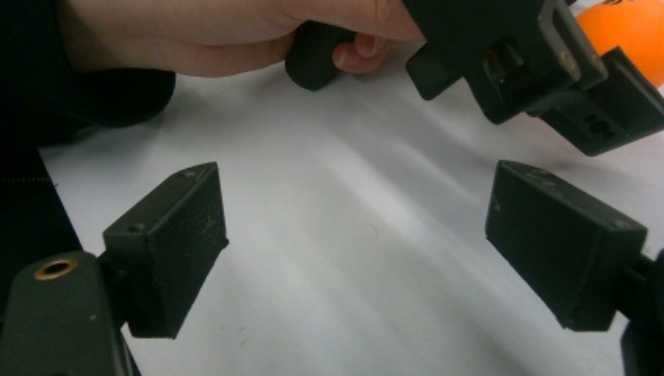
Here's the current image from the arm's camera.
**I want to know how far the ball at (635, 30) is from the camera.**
11.3 cm

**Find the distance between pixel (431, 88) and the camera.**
13.5 cm

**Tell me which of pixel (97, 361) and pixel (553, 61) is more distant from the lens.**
pixel (553, 61)

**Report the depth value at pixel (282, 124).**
17.7 cm

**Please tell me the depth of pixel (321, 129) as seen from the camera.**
17.0 cm

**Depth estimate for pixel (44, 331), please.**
5.2 cm

